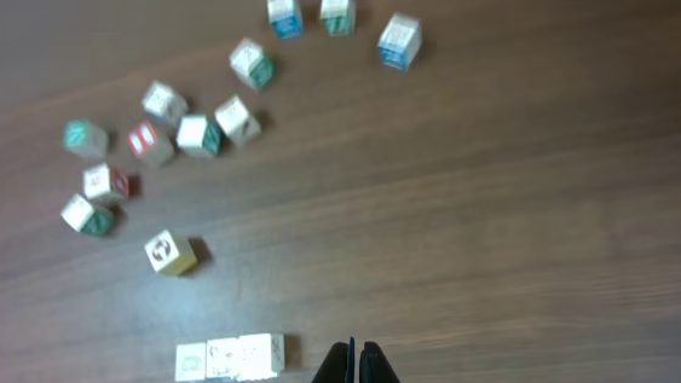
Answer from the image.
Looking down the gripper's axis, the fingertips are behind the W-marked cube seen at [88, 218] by 298 mm.
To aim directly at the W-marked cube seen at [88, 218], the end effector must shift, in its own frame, down.
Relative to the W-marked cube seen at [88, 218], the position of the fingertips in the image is lower.
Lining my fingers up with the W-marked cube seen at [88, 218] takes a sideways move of 283 mm to the left.
